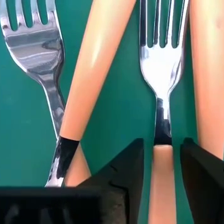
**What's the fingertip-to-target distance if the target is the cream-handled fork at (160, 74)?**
about 3.9 cm

